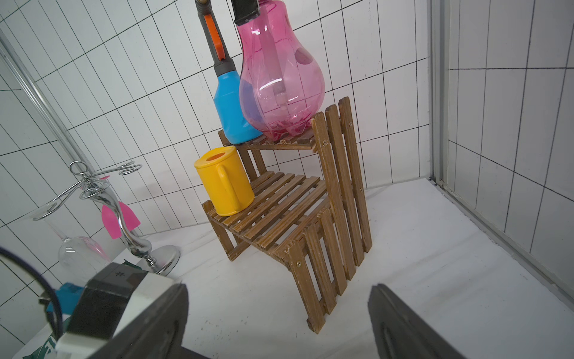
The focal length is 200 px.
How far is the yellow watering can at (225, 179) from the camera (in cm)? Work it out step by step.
Actual size ≈ 13.9 cm
Opposite edges: (211, 149), (240, 211)
Size in pixels = √((240 − 211)² + (211 − 149)²) = 68 px
Depth = focal length × actual size / size in pixels = 200 × 13.9 / 68 = 40.9 cm
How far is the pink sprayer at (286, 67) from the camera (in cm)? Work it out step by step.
Actual size ≈ 11.9 cm
Opposite edges: (242, 71), (318, 65)
Size in pixels = √((318 − 242)² + (71 − 65)²) = 76 px
Depth = focal length × actual size / size in pixels = 200 × 11.9 / 76 = 31.3 cm
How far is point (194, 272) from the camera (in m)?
0.554
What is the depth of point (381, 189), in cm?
60.3
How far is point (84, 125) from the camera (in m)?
0.730
